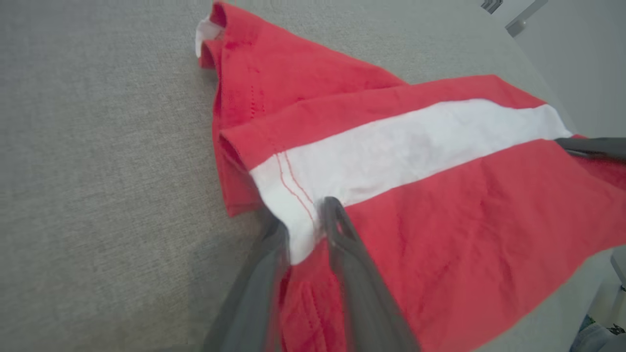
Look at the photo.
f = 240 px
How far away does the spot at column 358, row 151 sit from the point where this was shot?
The distance between the lens and the spot at column 358, row 151 is 12.9 centimetres.

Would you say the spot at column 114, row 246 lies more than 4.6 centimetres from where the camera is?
yes

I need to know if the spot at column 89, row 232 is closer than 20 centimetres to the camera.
yes

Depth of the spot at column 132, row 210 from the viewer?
Seen from the camera, the spot at column 132, row 210 lies at a depth of 11.4 centimetres.

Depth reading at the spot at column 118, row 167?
From the viewpoint of this photo, the spot at column 118, row 167 is 11.8 centimetres away.

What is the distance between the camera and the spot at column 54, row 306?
Looking through the camera, the spot at column 54, row 306 is about 9.0 centimetres away.

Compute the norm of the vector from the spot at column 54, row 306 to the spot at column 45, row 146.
Going straight from the spot at column 54, row 306 to the spot at column 45, row 146 covers 7.4 centimetres.

